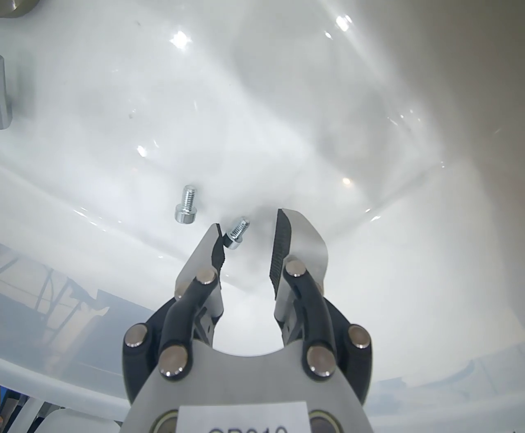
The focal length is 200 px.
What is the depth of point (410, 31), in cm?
9.3
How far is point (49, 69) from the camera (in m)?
0.09
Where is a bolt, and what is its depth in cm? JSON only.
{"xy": [185, 211], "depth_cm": 13.4}
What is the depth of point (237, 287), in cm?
18.9
